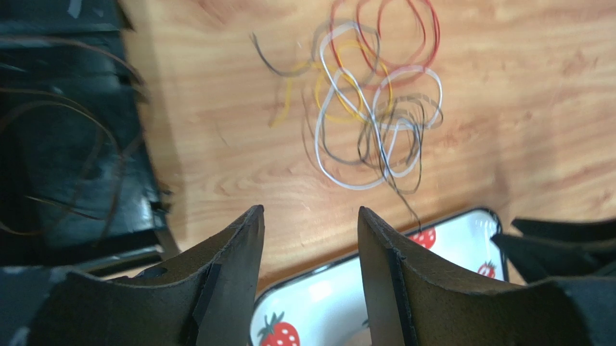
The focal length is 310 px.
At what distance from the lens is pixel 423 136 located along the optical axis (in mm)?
388

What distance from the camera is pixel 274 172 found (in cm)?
32.8

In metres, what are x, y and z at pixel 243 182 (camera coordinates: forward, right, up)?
(0.318, -0.070, -0.007)

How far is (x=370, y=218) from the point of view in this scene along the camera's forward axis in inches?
4.88

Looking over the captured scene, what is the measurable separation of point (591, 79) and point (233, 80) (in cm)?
55.4

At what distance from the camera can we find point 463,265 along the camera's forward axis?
1.379 ft

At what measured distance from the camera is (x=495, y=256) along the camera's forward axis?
0.431m

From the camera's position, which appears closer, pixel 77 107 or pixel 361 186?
pixel 77 107

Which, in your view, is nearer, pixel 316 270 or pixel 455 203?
pixel 316 270

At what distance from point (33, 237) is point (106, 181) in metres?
0.068

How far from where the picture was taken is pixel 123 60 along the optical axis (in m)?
0.208

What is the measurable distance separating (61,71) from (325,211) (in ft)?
0.882

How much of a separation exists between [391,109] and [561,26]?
1.065 feet

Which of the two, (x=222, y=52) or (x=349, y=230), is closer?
(x=222, y=52)

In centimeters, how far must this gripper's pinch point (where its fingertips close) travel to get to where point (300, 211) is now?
19.3

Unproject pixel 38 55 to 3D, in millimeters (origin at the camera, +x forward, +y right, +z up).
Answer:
(207, -184, 81)

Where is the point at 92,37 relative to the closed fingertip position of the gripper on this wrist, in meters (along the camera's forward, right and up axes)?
(0.050, -0.141, 0.109)

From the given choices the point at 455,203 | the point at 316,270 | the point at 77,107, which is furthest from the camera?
the point at 455,203

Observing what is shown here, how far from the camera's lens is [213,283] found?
71 millimetres

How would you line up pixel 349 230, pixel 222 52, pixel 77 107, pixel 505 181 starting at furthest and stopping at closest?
pixel 505 181 → pixel 349 230 → pixel 222 52 → pixel 77 107

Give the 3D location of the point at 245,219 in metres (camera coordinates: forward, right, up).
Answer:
(0.123, -0.026, -0.017)

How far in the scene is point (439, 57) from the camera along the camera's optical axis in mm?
389

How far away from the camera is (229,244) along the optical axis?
0.095 m

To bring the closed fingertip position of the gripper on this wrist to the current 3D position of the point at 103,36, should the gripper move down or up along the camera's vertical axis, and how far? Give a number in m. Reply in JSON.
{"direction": "up", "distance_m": 0.110}

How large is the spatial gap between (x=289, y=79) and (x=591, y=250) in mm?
326

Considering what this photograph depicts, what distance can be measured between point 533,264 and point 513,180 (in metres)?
0.162

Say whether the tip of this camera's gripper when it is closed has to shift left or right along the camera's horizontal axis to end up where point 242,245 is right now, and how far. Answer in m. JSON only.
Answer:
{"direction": "left", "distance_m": 0.022}
